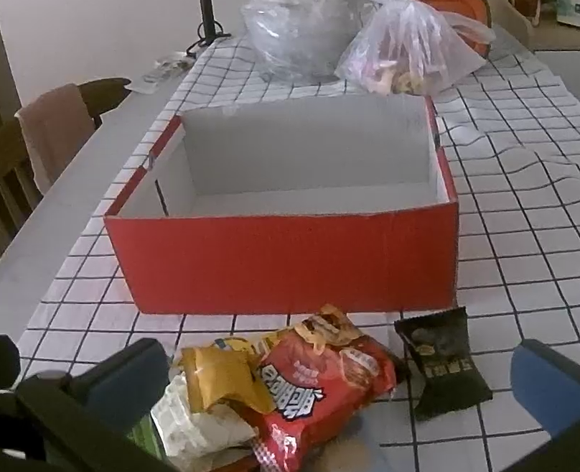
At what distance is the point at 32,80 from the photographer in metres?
1.339

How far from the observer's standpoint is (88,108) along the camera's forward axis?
1040mm

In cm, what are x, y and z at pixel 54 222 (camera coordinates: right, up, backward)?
(-30.7, 1.6, -64.8)

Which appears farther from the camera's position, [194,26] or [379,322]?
[194,26]

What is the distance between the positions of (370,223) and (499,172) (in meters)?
0.290

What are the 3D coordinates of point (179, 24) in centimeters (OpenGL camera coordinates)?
(-28.3, 51.9, -124.0)

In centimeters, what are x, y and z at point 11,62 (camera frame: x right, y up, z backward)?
(-79.5, 47.4, -130.7)

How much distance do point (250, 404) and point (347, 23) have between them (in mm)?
714

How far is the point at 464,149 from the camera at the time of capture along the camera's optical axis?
0.644 metres

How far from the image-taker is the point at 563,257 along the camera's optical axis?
0.456m

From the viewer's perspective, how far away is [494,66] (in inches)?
34.56

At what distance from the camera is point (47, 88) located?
1.350 metres

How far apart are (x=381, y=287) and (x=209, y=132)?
0.283 meters

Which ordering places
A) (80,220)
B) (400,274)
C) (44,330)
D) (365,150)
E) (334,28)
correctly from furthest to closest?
(334,28) > (80,220) > (365,150) > (44,330) > (400,274)

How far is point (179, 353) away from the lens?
0.436 meters

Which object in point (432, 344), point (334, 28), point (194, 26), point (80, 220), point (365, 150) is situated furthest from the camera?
point (194, 26)

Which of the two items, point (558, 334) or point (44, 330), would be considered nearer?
point (558, 334)

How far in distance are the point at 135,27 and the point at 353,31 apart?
2.155 feet

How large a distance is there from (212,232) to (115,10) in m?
1.069

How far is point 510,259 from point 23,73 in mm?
1373

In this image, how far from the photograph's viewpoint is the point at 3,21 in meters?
1.237

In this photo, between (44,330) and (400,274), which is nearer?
(400,274)

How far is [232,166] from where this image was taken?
2.001 ft
